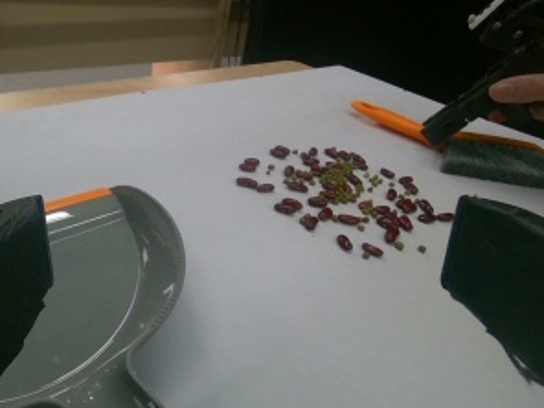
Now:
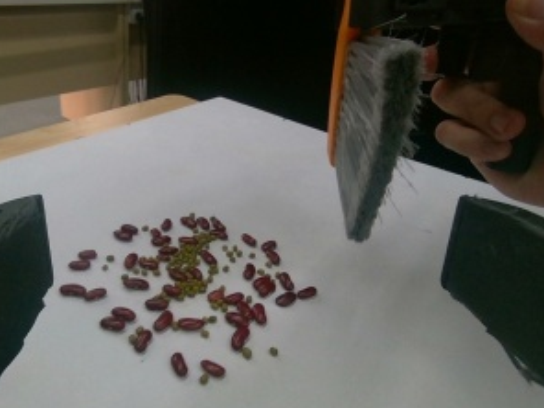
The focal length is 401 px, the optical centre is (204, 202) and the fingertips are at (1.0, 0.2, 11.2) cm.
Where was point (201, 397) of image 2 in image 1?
[365, 266]
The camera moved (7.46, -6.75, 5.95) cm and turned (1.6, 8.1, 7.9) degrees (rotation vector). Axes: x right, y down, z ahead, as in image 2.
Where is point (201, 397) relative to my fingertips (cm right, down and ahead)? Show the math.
Same point in image 1: (365, 266)
Lens distortion: small
Corrected for the turn = (365, 266) rotated by (-1.6, -8.1, -7.9) degrees = (311, 256)
Disparity in y = 256 - 397 = -141 px
Pixels from centre = 256 - 202 = 54 px
Depth = (focal length × move down - pixels from centre × move ahead) / disparity = (401 × (-6.75) - 54 × 5.95) / (-141) = (-2706.75 - 321.3) / (-141) = -3028.05 / (-141) = 21.5 cm
Right of the camera ≈ -0.2 cm
Down from the camera ≈ 10.6 cm
Offset = (right, down, depth) - fingertips = (-0.2, 10.6, 21.5) - (1.0, 0.2, 11.2) = (-1.2, 10.4, 10.3) cm
Between the fingers? no
